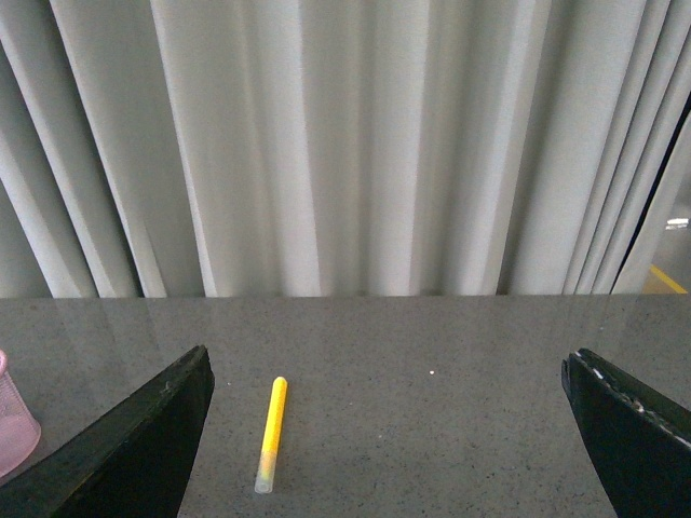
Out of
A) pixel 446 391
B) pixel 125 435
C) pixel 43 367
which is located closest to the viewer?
pixel 125 435

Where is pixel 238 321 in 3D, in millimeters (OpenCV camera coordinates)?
(-157, 83, 626)

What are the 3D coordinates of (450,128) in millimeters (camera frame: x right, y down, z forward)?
(145, -187, 593)

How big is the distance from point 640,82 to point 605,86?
4.1 centimetres

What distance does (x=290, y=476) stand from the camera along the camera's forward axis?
1.314 feet

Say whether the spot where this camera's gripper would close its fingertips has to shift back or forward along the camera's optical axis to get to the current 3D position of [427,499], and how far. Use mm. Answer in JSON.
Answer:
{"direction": "forward", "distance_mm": 279}

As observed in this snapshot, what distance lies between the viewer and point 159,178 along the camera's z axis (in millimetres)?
621

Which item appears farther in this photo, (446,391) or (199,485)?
(446,391)

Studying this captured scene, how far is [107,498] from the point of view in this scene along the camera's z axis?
0.213 feet

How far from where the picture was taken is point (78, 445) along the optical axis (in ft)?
0.223

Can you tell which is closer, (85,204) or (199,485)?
(199,485)

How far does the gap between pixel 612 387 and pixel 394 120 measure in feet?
1.704

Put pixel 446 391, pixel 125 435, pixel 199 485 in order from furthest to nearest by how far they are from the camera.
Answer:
pixel 446 391 > pixel 199 485 > pixel 125 435

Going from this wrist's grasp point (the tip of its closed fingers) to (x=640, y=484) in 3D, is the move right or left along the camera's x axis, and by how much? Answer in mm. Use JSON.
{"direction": "right", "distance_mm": 45}

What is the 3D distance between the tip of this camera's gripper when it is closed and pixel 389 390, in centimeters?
41.7

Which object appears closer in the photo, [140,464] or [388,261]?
[140,464]

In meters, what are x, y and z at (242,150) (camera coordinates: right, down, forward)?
(-0.147, -0.162, 0.609)

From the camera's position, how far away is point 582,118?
1.708ft

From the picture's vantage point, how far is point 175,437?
0.083 meters

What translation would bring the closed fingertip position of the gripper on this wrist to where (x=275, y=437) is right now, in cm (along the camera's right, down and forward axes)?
(-7.8, 15.2, 33.0)

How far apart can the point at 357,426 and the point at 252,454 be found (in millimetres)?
110

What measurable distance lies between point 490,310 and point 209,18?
0.540 metres

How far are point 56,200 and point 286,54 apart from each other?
15.18 inches

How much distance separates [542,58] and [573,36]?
0.038 m

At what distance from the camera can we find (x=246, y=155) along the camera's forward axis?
2.018 feet

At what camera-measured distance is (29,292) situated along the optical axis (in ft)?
2.337

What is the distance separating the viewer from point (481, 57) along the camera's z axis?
531 mm
